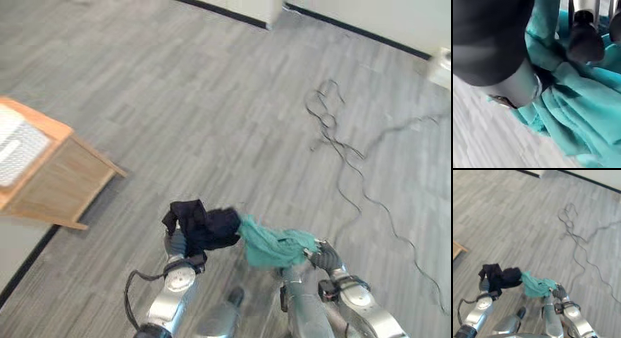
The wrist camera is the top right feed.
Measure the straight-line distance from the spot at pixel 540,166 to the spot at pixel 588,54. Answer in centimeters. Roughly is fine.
86 centimeters

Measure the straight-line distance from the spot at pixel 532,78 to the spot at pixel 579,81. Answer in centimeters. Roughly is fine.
3 centimeters

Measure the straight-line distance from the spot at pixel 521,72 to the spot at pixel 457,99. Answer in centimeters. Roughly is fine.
144 centimeters

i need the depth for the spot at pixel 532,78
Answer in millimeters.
100 millimeters

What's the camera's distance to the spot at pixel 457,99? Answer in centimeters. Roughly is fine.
145 centimeters

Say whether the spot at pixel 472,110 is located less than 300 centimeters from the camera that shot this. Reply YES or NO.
YES

